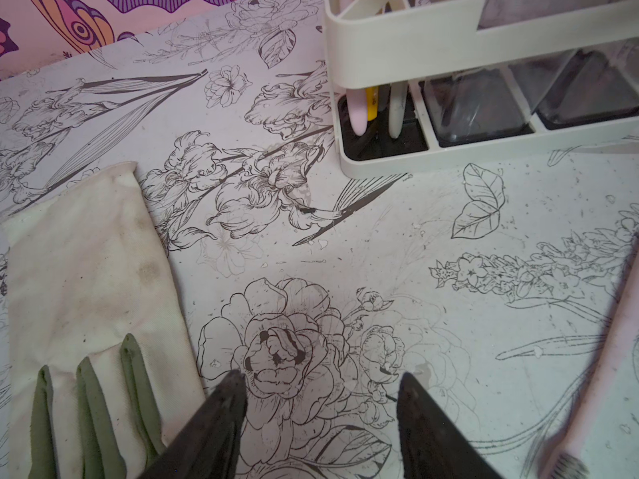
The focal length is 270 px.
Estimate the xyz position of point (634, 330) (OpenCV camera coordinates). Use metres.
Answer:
(0.178, 0.048, 0.151)

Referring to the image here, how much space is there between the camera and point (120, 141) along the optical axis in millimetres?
289

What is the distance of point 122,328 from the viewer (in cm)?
18.7

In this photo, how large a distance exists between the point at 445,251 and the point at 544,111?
13.0 cm

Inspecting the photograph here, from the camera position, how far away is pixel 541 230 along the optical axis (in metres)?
0.187

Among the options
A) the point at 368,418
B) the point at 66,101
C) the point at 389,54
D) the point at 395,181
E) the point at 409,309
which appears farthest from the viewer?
the point at 66,101

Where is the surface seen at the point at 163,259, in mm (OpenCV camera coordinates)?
(-122, 15, 213)

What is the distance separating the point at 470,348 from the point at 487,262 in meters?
0.057

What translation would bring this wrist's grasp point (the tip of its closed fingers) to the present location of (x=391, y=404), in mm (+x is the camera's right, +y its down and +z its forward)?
(42, 43, 65)

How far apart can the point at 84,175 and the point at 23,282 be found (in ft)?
0.353

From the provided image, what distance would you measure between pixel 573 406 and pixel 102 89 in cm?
51.8

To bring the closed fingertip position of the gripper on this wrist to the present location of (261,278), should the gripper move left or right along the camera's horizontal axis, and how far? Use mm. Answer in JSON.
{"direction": "left", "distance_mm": 44}

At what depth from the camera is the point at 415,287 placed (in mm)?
185

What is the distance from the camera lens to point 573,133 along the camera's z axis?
0.198m

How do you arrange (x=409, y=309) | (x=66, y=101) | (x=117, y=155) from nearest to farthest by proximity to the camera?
(x=409, y=309), (x=117, y=155), (x=66, y=101)

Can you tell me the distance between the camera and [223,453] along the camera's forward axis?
0.081 metres

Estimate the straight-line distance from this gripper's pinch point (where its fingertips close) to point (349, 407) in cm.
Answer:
8.3

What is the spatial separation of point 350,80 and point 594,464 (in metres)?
0.227

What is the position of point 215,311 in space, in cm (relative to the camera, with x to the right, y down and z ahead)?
(-7.6, 4.9, 19.9)

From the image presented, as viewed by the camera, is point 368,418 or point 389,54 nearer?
point 389,54

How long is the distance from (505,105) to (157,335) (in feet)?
0.936

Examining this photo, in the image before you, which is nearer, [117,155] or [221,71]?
[117,155]

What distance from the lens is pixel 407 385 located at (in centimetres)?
9.1

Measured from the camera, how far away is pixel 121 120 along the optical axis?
11.93 inches

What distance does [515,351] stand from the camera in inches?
6.37

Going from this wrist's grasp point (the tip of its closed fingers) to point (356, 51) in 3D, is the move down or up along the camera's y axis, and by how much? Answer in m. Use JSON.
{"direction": "up", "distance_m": 0.138}
